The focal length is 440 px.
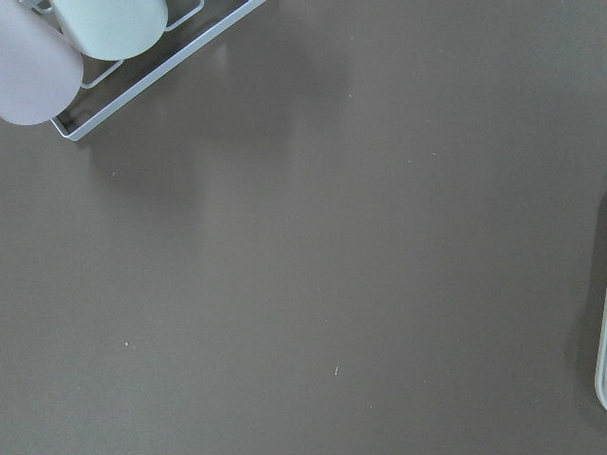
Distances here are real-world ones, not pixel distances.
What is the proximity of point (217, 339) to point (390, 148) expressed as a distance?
0.740 feet

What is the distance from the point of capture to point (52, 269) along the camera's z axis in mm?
394

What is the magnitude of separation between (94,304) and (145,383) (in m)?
0.083

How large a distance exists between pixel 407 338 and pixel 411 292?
40 millimetres

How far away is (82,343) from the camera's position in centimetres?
39.0

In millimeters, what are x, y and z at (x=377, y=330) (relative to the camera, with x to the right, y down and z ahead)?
(63, 87, 381)

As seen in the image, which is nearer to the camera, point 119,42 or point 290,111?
point 119,42

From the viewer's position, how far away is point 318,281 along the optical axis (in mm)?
384

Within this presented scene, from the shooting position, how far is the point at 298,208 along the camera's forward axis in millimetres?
387

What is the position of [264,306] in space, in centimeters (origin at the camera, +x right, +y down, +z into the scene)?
(-3.5, 6.7, 38.5)

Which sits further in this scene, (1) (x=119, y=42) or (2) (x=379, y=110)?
(2) (x=379, y=110)

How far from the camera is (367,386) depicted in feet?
1.245

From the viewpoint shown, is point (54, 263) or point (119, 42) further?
point (54, 263)

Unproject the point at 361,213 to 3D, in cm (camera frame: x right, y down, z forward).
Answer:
(5.1, -1.4, 38.5)

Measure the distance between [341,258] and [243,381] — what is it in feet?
0.450

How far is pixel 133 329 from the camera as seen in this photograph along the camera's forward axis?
1.277ft

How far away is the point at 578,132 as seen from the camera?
14.98 inches

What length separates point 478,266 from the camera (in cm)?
38.0

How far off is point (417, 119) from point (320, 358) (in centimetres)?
22.5

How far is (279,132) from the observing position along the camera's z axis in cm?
39.1

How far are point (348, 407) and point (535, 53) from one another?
1.142ft
